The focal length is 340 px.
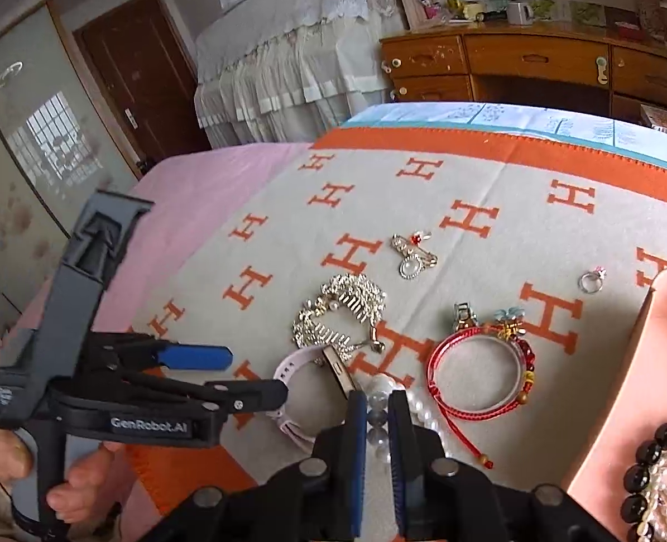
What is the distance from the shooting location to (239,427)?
219 mm

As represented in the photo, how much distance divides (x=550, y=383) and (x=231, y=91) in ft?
6.962

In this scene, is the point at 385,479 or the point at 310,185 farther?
the point at 310,185

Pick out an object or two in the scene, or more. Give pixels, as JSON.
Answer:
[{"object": "white bead strand", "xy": [377, 406]}]

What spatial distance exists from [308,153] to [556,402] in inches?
19.41

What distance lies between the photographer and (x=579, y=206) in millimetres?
246

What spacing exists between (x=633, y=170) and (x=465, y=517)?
0.396 metres

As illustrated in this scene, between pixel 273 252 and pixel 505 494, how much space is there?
325mm

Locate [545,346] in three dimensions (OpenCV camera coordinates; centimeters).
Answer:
(12.9, 4.4, 17.6)

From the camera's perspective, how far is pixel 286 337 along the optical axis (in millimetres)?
263

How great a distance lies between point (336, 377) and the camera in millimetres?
214

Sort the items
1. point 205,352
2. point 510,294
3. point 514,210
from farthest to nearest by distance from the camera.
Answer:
point 514,210, point 205,352, point 510,294

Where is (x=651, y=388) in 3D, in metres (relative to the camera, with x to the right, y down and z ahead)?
(0.178, 0.061, 0.120)

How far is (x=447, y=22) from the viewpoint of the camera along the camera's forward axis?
106.2 centimetres

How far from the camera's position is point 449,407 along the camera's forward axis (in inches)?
6.75

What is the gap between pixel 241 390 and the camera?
0.173 meters

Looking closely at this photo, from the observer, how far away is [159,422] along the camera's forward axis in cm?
12.1

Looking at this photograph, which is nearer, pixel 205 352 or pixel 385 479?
pixel 385 479
